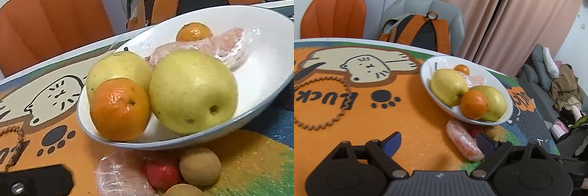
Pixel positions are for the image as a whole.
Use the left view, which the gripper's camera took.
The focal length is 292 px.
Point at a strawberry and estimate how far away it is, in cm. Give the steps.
Position in the image: (162, 175)
Edges: (147, 179), (178, 168)
Span in pixels = √((178 - 147)² + (179 - 168)²) = 33 px
Actual span ≈ 2.1 cm
Depth = focal length × actual span / span in pixels = 292 × 2.1 / 33 = 18.6 cm
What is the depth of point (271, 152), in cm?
19.2
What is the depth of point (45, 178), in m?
0.145
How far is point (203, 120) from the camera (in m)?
0.174
